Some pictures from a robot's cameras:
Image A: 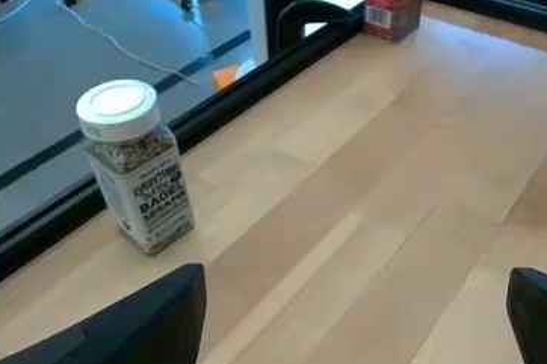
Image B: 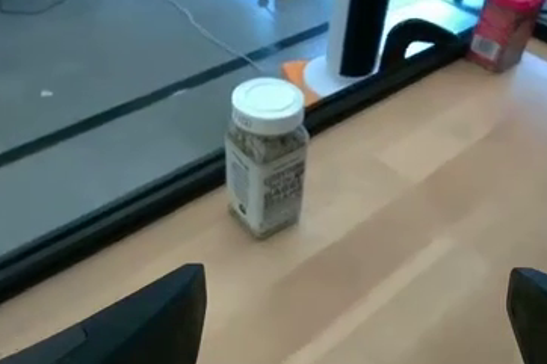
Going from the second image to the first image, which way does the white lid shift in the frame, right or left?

Left.

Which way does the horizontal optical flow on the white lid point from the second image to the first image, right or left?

Left.

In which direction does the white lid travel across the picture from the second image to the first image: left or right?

Left.

